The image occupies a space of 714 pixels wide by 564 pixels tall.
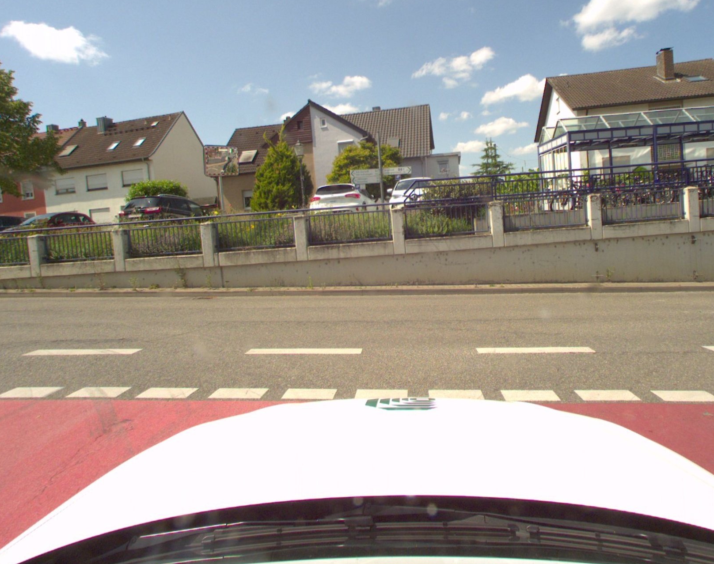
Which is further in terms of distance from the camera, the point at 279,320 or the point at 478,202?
the point at 478,202

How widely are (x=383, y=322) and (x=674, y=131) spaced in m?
12.0

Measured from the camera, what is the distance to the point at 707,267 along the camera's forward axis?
34.3 ft

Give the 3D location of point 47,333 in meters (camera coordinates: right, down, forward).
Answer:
(-5.01, 0.79, 7.63)

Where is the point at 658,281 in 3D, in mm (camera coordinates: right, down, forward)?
(7908, -2, 10619)

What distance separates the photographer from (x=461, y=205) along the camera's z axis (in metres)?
10.9

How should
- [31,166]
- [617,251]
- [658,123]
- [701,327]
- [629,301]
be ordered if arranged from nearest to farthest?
[701,327], [629,301], [617,251], [658,123], [31,166]

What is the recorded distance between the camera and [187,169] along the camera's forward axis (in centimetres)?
4079

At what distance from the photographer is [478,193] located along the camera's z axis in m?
11.2

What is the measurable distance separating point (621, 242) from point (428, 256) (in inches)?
199

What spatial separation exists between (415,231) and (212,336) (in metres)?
6.30

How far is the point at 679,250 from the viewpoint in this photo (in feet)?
34.3

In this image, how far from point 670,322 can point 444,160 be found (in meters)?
26.1

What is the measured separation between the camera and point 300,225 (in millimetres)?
11348

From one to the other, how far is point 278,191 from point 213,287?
620 inches

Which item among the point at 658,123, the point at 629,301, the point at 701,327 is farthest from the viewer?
the point at 658,123

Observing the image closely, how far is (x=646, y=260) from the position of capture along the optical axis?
10.6 metres

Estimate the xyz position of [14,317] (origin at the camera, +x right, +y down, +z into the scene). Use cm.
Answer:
(-677, 65, 935)

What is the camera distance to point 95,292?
39.9ft

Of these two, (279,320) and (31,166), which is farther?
(31,166)

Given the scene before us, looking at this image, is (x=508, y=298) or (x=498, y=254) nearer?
(x=508, y=298)

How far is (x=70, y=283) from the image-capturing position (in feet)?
42.0

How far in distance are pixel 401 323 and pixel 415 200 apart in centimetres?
468
